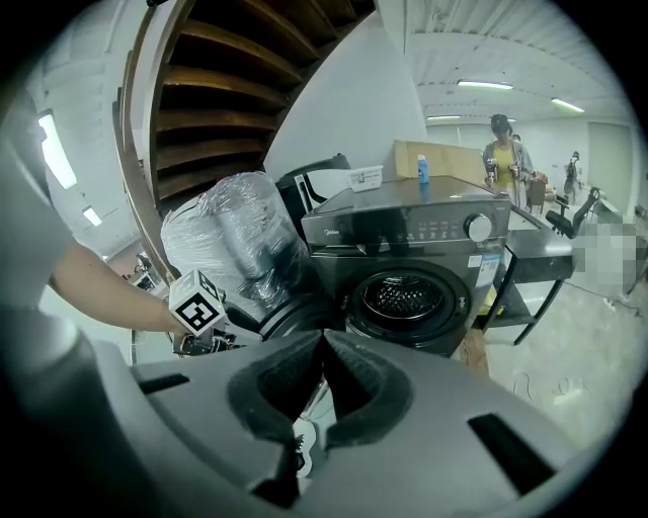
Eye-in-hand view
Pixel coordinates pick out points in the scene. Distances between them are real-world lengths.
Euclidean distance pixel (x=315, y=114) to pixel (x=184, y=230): 58.4 inches.
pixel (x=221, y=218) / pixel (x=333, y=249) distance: 16.6 inches.
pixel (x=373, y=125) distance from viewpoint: 42.7 inches.
